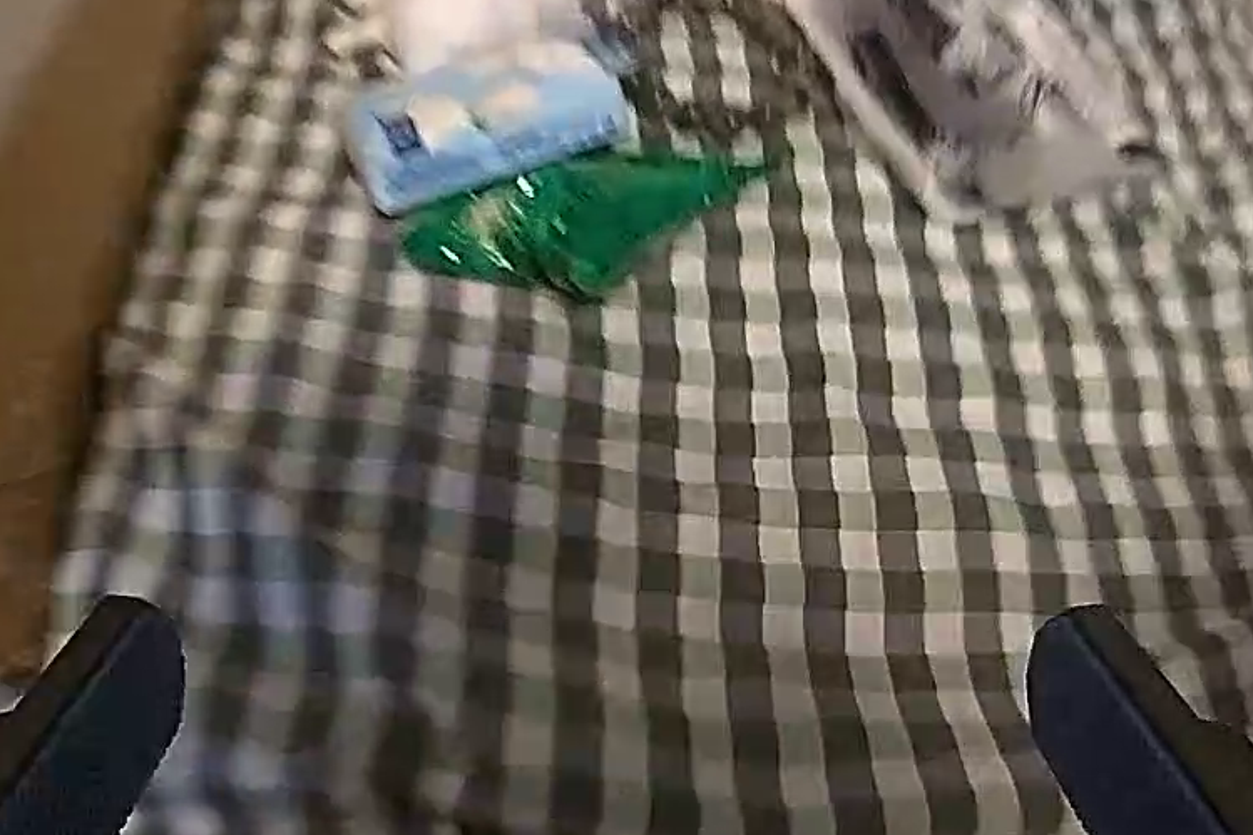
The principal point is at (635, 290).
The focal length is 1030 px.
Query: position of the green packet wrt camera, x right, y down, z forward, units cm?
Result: (-0.3, -2.4, 25.0)
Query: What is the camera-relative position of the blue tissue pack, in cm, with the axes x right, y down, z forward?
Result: (-3.1, -4.9, 26.0)
